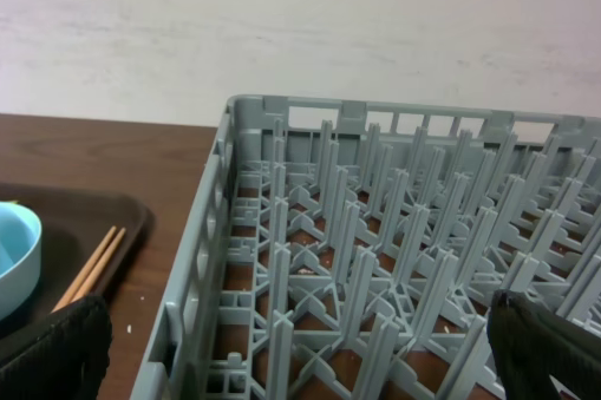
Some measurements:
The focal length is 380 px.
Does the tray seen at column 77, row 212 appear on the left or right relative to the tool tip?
left
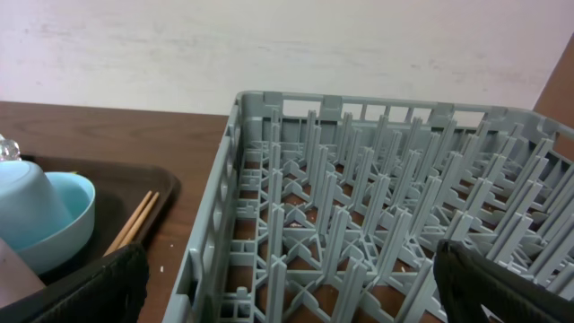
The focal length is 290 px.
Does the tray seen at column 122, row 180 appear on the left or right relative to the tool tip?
left
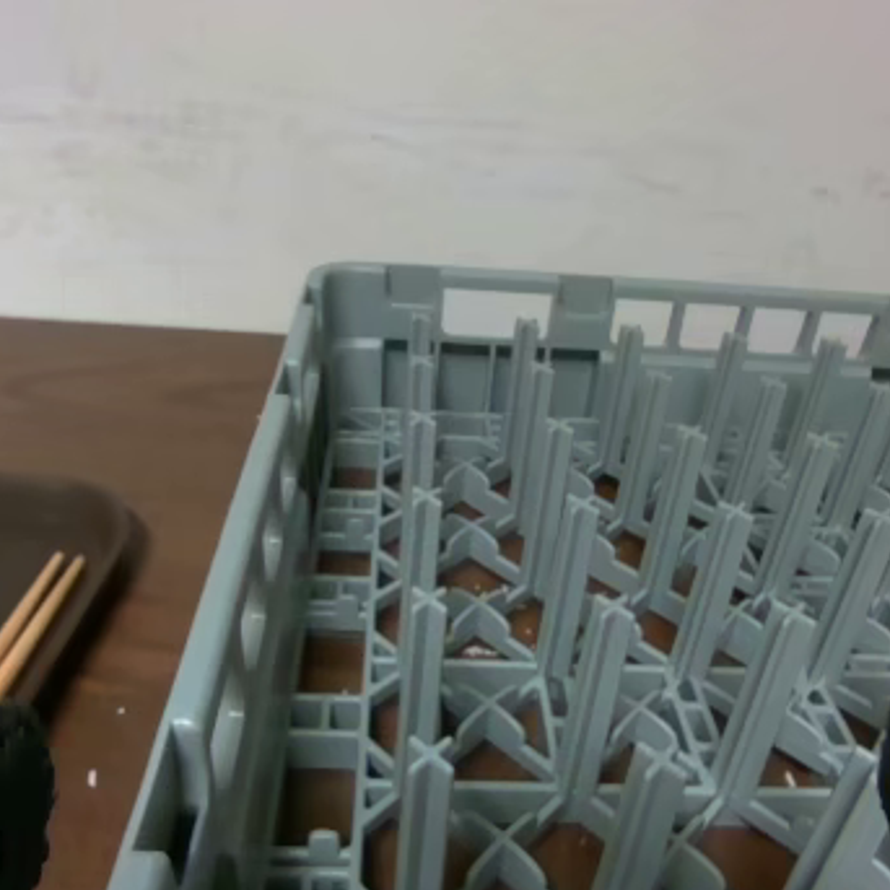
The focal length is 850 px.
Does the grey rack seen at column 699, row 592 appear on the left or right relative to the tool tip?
right
